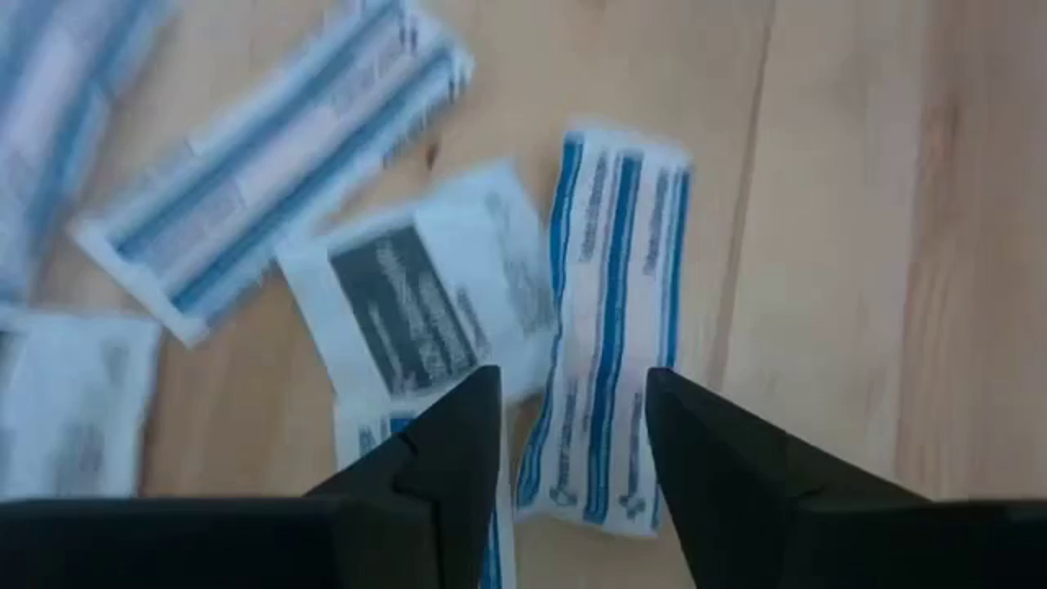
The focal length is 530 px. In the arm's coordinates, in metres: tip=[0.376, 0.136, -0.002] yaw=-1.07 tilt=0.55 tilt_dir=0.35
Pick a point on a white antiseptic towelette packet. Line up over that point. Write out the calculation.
White antiseptic towelette packet: at (267, 170)
Going straight down, the gripper lands at: (566, 384)
Offset right in the image ~ -0.068 m
Offset up in the image ~ 0.046 m
Image right, in the arm's axes = (cos(yaw), sin(yaw)) = (cos(-1.07), sin(-1.07)) = (0.480, -0.877)
Image up, in the arm's axes = (-sin(yaw), cos(yaw)) = (0.877, 0.480)
Move = offset right * image right + offset up * image up = -0.068 * (0.480, -0.877) + 0.046 * (0.877, 0.480) = (0.008, 0.082) m
New position = tip + move = (0.376, 0.136) + (0.008, 0.082) = (0.384, 0.218) m
Length of the move = sqrt(0.008**2 + 0.082**2) = 0.082 m
Lined up already (within 0.02 m)? 0.082 >= 0.02, so no
